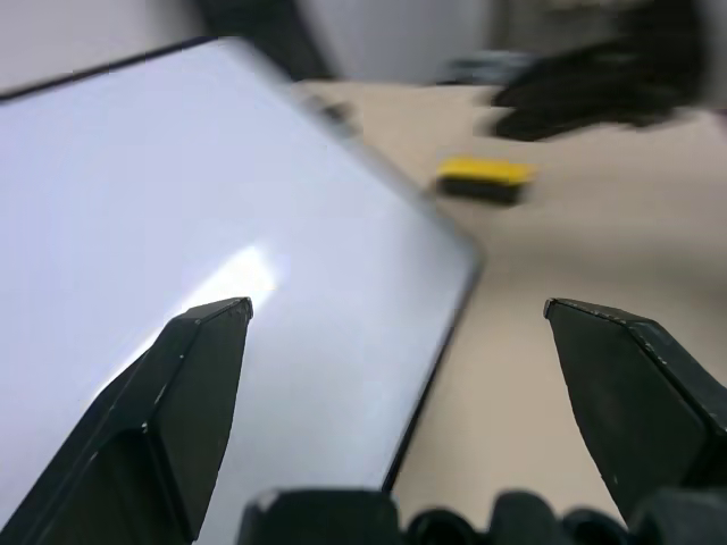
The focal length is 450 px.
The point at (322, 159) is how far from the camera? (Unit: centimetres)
About 24.0 centimetres from the camera.
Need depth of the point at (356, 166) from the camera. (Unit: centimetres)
It's 25.2 centimetres away.
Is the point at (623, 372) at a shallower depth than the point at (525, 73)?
Yes
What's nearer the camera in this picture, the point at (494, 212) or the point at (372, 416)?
The point at (372, 416) is the nearer one.
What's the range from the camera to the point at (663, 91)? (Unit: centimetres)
About 20.9 centimetres from the camera.
